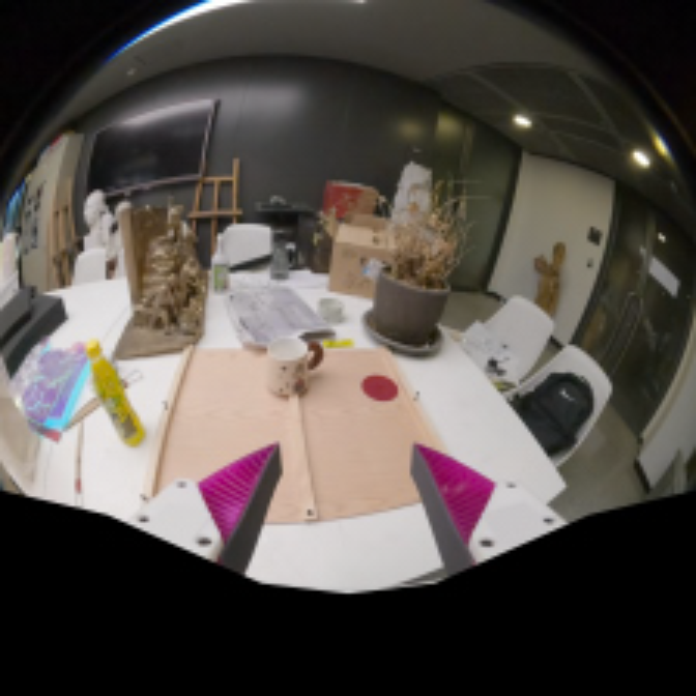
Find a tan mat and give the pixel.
column 296, row 421
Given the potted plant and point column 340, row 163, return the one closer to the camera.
potted plant
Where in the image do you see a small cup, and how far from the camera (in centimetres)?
column 293, row 371, 53.3 centimetres
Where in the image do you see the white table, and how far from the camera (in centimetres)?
column 498, row 405, 66.8 centimetres
